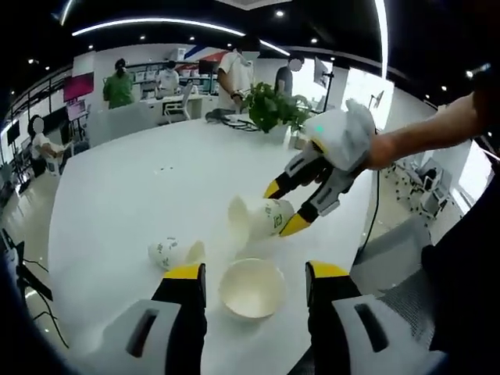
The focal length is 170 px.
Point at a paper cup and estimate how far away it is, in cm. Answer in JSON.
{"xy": [255, 219], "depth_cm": 21.5}
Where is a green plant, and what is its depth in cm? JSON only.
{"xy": [271, 108], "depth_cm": 72.1}
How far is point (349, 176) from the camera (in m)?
0.195
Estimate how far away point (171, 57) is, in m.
3.345
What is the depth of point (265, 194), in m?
0.281
